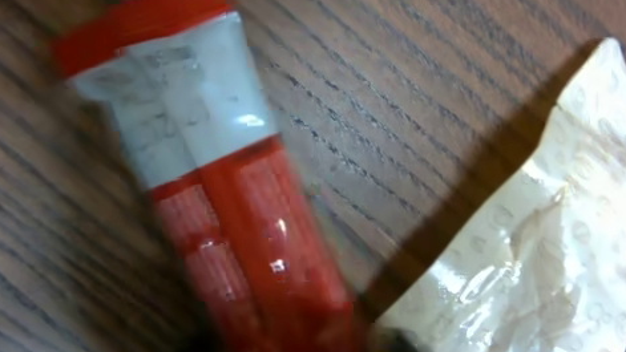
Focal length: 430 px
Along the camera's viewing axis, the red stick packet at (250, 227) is 77 millimeters out.
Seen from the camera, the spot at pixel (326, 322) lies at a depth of 81 millimeters.
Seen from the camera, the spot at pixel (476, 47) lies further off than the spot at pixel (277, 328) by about 25 millimeters.
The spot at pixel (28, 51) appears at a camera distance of 78 millimeters.
